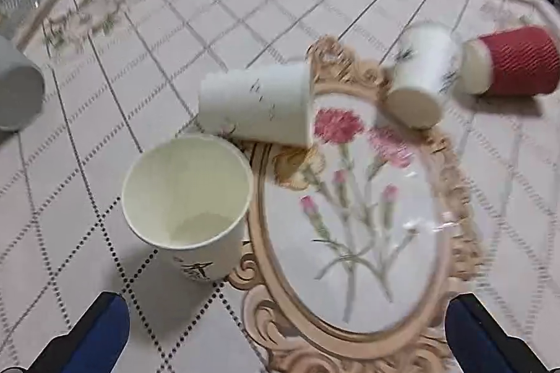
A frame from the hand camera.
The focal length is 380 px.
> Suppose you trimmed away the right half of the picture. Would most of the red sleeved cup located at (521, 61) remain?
No
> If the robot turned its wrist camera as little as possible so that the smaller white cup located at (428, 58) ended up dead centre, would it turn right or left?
Right
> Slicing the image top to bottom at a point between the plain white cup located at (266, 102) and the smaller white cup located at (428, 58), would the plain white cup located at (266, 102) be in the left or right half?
Left
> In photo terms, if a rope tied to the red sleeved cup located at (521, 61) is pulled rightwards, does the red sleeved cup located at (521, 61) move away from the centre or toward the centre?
Away from the centre
